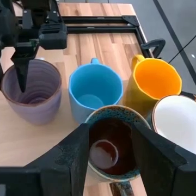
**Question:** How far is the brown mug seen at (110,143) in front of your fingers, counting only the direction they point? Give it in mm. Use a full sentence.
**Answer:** Depth-wise, along the approach, the brown mug seen at (110,143) lies in front of the fingers by 175 millimeters.

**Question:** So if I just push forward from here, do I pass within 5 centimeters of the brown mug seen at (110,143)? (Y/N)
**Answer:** N

